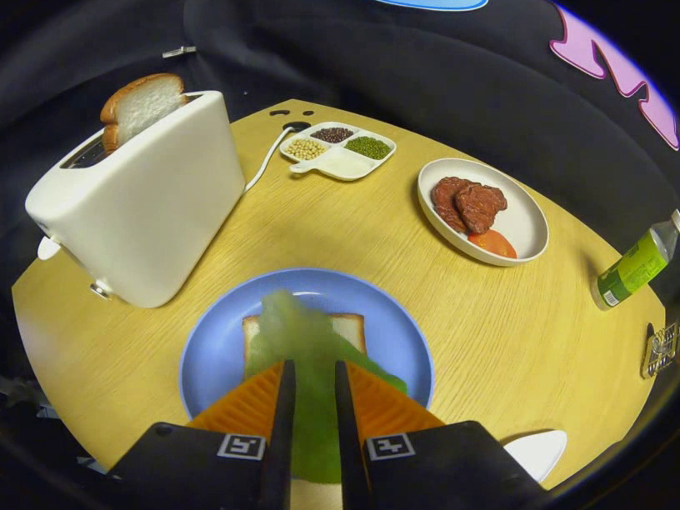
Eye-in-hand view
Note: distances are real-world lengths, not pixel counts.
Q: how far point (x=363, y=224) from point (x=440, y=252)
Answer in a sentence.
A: The distance is about 3.8 in.
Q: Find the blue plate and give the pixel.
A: (x=212, y=357)
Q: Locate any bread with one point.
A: (x=350, y=327)
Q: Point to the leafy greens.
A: (x=301, y=340)
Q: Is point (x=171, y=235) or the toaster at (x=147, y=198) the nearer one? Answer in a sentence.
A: The toaster at (x=147, y=198) is closer to the camera.
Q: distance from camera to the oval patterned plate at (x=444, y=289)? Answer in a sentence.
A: I don't see the oval patterned plate anywhere in the frame.
